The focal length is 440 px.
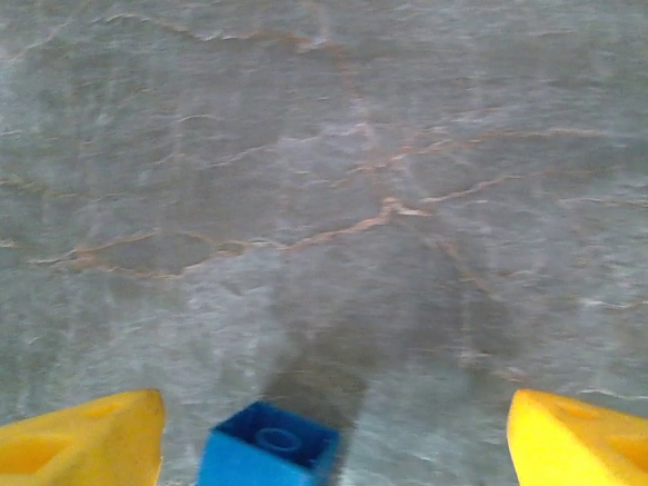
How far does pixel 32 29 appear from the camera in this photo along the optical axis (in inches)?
7.66

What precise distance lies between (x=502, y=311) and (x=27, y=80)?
0.708 ft

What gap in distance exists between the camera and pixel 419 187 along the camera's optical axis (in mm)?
142

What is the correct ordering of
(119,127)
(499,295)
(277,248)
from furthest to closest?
(119,127) > (277,248) > (499,295)

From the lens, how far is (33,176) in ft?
0.613

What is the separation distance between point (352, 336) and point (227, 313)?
0.153 ft

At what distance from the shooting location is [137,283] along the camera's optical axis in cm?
16.8

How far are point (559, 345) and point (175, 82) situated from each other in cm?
16.5

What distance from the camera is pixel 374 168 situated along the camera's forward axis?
0.147 metres

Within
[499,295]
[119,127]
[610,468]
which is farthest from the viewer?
[119,127]

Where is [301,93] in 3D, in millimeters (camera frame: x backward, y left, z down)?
(-157, 8, -54)

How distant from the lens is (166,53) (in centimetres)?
17.4

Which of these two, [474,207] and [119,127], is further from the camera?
[119,127]

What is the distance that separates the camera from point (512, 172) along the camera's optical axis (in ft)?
0.442

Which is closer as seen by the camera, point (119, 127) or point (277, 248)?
point (277, 248)

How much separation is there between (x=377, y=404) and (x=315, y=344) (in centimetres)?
2.8

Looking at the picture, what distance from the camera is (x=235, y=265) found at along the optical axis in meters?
0.158

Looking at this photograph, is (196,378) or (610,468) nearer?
(610,468)

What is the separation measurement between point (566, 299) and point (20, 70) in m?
0.236

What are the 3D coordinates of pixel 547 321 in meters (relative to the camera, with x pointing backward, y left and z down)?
(-0.128, -0.067, 0.024)

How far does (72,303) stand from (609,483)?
0.183m

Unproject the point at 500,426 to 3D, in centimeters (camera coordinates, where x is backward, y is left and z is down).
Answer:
(-12.9, -5.4, 5.6)

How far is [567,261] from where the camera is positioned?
5.05 inches
